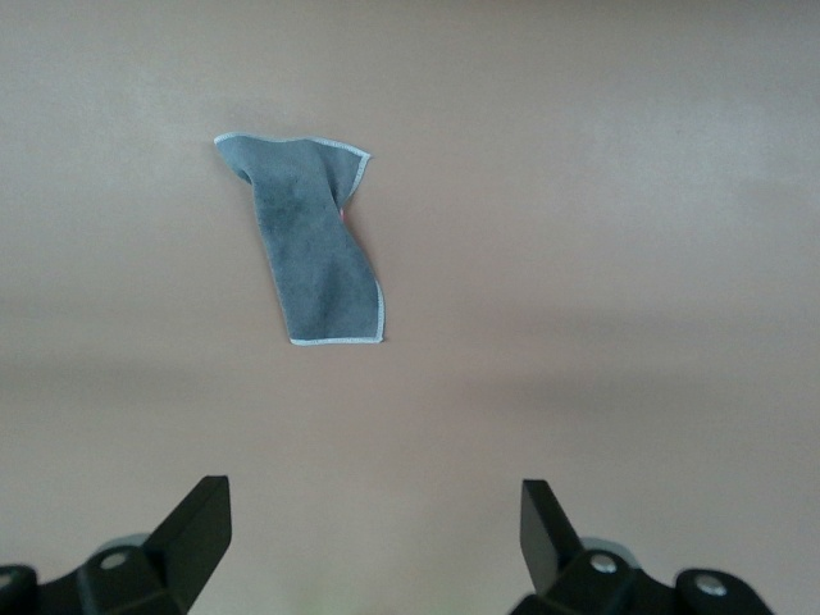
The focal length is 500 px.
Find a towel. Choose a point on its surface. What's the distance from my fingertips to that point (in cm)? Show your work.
Where the fingertips would meet: at (380, 490), depth ≈ 16.4 cm
Towel: at (303, 180), depth ≈ 51.2 cm
Forward = object depth − fingertip depth = 51.2 − 16.4 = 34.8 cm
Right of the fingertips ≈ -10.3 cm
Down from the fingertips ≈ -19.4 cm
Total distance = √(forward² + right² + down²) = √(34.8² + (-10.3)² + (-19.4)²) = 41.2 cm
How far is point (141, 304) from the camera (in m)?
0.562
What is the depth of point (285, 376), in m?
0.586
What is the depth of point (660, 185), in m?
0.557
